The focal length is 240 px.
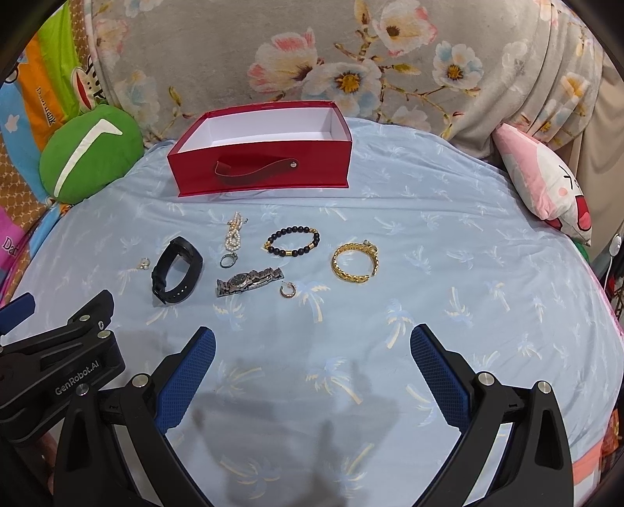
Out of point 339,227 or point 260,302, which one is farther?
point 339,227

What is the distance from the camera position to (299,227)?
13.36 inches

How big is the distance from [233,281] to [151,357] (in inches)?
5.21

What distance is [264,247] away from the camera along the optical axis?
31.7 centimetres

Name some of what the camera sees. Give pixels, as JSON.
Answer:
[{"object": "pink cushion", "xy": [546, 187]}]

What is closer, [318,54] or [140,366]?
[140,366]

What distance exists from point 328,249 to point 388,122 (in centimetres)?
54.2

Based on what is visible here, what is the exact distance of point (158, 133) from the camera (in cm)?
56.7

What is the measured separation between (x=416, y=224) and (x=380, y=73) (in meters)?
0.452

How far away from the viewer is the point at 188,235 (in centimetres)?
33.0

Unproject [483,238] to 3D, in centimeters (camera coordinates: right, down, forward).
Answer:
(30.5, -4.2, 35.5)

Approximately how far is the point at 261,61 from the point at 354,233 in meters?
0.509

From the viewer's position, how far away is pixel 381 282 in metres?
0.283

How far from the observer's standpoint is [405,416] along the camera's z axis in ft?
0.575

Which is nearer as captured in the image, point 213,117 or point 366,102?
point 213,117

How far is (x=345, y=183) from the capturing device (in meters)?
0.427

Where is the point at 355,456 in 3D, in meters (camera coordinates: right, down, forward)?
(0.035, 0.163, 0.152)

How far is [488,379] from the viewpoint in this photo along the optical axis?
0.061 m
